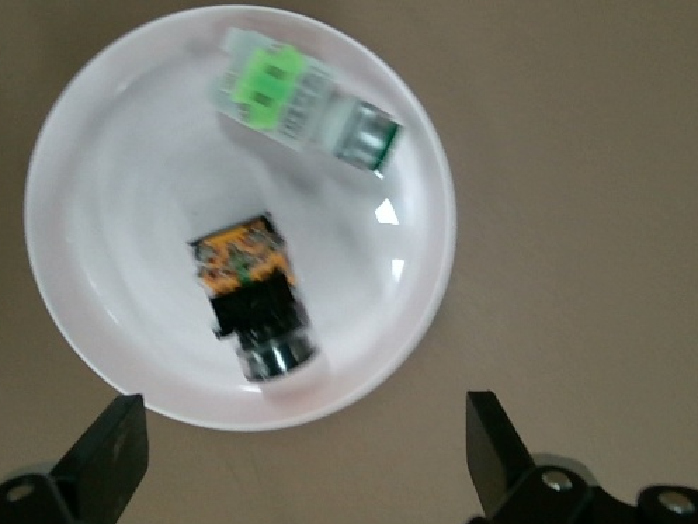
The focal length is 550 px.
Operator: how much up/down does the arm need to go, in the gripper's frame, to face the plate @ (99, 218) straight on
Robot: 43mm up.
Operator: Lateral offset direction of the plate relative to the TCP: left or right?
Robot: Left.
Operator: How far forward until the jaws are level with the plate?
Robot: 90mm.
